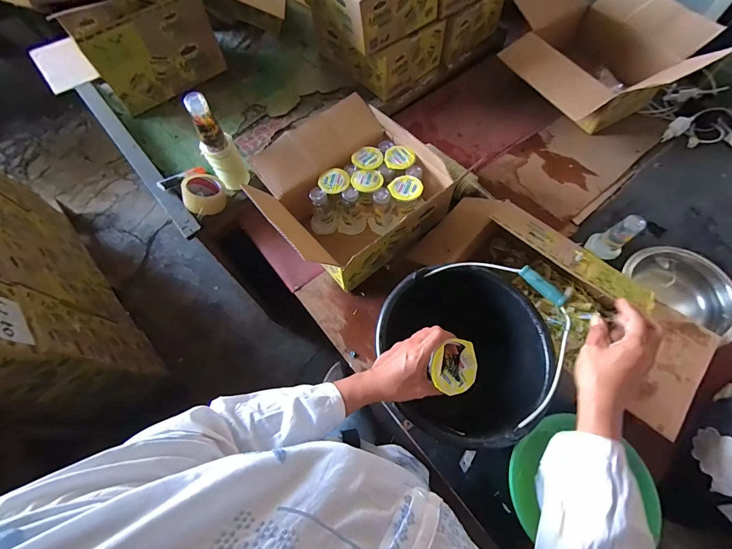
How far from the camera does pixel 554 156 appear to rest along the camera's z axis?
0.934m

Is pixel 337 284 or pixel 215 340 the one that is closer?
pixel 337 284

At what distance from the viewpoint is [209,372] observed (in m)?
1.363

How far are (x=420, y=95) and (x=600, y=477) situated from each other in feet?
3.338

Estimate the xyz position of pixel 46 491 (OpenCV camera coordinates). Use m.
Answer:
(-0.180, 0.123, 0.188)

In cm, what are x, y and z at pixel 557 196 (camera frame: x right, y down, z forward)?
(51.0, -20.8, 88.4)

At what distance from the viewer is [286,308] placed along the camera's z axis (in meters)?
1.363

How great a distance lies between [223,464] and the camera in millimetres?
242

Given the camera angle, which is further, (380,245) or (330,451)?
(380,245)

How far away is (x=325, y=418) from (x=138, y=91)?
3.509 ft

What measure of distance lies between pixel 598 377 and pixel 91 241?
1984 mm

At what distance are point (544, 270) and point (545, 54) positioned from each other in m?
0.626

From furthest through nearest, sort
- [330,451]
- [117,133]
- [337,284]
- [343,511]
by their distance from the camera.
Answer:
[117,133] > [337,284] > [330,451] > [343,511]

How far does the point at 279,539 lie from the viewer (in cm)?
20.0

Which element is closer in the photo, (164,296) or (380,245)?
(380,245)

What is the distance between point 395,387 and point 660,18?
1.238 meters

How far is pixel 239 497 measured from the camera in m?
0.215

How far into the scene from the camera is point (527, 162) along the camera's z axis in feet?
3.032

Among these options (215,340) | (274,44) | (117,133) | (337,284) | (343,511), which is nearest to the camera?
(343,511)

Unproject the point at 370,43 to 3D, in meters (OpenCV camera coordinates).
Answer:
(0.012, -0.588, 0.845)

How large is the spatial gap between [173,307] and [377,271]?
1124mm

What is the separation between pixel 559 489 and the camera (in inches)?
14.39

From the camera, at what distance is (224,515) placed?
204 mm
